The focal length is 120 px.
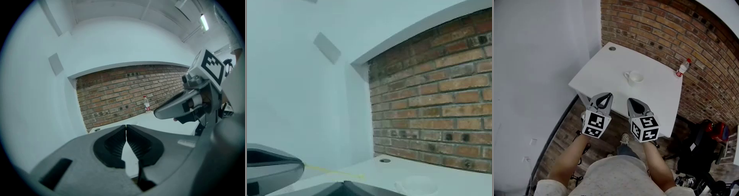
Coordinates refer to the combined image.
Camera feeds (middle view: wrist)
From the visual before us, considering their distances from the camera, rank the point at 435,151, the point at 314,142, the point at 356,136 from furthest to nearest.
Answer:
1. the point at 356,136
2. the point at 314,142
3. the point at 435,151

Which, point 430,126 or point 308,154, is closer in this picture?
point 430,126

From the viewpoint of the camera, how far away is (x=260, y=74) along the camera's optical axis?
0.563 meters

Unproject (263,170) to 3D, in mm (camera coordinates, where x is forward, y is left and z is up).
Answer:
(80, 112, -72)

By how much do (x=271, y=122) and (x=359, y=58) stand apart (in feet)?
2.278

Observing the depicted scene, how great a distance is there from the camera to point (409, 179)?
287 mm

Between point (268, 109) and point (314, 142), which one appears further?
point (314, 142)

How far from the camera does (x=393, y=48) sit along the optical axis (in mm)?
787

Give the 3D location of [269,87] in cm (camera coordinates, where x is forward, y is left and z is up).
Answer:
(58.5, 59.4, 9.4)

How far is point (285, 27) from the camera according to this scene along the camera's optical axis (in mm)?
724

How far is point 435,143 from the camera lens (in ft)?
1.803

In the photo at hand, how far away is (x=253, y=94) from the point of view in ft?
1.681

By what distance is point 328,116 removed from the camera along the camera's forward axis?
2.582ft

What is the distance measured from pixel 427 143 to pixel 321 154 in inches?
25.77

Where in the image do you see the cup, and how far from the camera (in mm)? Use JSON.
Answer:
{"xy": [417, 185], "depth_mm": 271}

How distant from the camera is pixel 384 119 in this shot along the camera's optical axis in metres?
0.801

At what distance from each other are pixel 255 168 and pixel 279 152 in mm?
51

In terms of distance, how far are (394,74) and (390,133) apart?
0.375 meters
